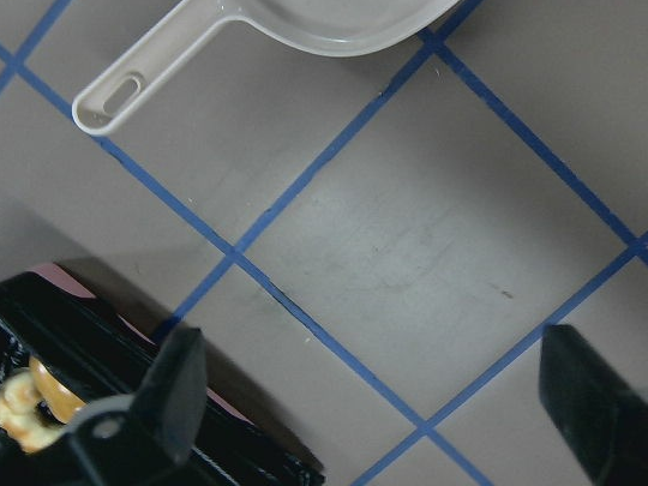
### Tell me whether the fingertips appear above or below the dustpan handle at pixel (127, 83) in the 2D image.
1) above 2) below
2

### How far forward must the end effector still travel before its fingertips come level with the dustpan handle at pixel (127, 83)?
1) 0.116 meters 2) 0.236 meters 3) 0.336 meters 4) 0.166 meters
2

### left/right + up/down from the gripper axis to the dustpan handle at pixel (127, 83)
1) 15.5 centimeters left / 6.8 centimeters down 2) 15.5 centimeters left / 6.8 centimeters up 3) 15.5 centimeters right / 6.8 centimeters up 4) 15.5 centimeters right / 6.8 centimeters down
2

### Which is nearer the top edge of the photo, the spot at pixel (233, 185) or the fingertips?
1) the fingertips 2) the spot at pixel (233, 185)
2

